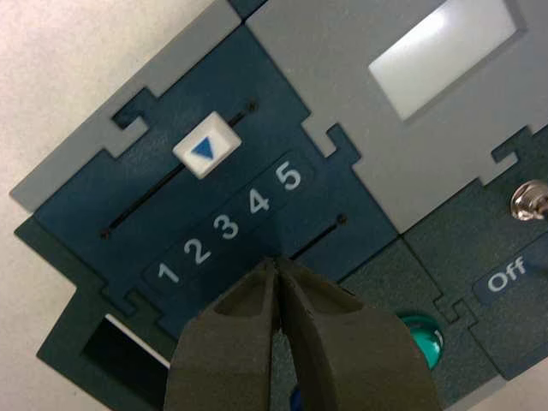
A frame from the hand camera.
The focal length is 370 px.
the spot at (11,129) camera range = 8 inches
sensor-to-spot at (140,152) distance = 5 inches
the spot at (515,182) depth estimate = 6 inches
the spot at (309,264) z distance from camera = 6 inches
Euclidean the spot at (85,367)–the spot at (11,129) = 5 inches
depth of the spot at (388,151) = 6 inches
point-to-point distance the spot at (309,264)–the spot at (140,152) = 3 inches
